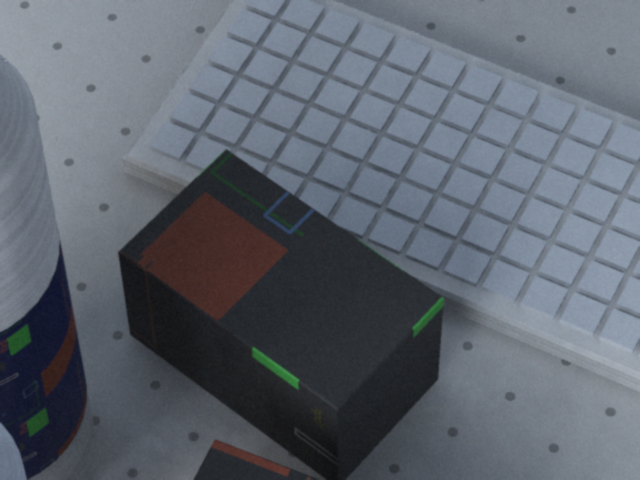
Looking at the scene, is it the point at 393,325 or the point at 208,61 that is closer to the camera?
the point at 393,325

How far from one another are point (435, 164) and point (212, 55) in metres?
0.12

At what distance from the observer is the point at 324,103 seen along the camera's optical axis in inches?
42.82

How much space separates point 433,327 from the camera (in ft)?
3.21

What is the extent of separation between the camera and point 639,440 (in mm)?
1007

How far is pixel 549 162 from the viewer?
42.19 inches

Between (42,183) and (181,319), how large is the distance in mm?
166

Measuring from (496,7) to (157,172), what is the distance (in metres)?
0.20

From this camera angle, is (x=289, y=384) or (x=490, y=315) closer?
(x=289, y=384)

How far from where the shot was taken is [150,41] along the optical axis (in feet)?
3.71

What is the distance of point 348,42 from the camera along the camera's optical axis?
1.11 metres

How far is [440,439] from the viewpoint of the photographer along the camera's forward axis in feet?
3.31

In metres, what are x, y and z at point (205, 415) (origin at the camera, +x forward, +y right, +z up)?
(1.015, -0.050, -0.077)

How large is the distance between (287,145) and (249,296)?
0.13m

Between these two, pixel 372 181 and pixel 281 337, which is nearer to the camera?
pixel 281 337

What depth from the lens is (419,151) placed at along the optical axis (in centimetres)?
107.6

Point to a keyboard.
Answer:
[425, 167]

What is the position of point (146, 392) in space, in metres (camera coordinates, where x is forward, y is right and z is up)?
(1.022, -0.077, -0.068)
